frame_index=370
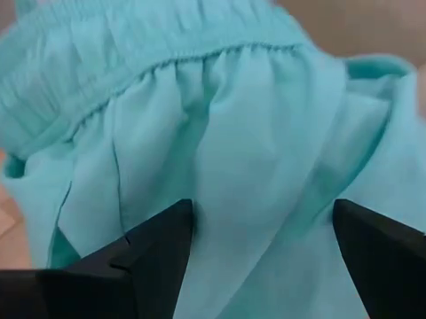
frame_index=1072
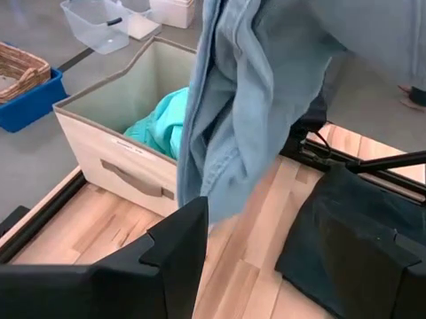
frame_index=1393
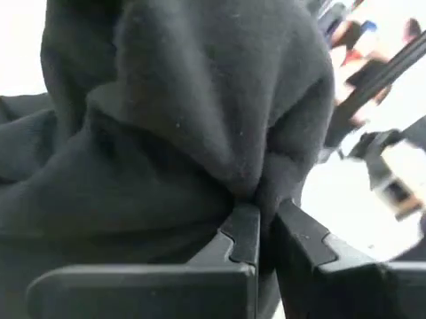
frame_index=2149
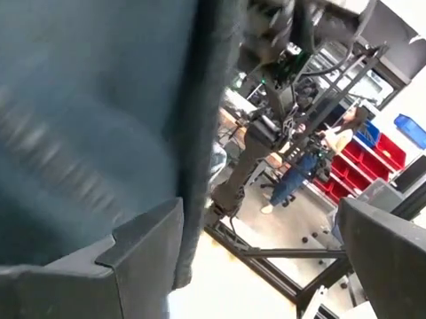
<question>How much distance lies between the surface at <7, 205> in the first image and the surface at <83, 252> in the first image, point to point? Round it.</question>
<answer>19 centimetres</answer>
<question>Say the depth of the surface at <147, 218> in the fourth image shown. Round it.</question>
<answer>9 centimetres</answer>
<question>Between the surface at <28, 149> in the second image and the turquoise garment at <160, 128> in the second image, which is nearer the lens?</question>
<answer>the turquoise garment at <160, 128> in the second image</answer>
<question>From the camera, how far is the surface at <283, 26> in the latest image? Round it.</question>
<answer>26 centimetres</answer>
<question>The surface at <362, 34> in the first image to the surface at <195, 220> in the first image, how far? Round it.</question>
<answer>34 centimetres</answer>
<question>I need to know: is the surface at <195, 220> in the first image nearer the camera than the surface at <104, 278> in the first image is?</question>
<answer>no</answer>
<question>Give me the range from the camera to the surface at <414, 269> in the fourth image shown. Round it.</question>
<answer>6 centimetres</answer>
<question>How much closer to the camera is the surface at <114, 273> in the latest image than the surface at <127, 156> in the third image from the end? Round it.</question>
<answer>41 centimetres</answer>
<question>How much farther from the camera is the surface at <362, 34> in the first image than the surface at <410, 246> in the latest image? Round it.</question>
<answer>27 centimetres</answer>
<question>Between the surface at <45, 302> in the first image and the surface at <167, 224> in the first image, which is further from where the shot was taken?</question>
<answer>the surface at <167, 224> in the first image</answer>
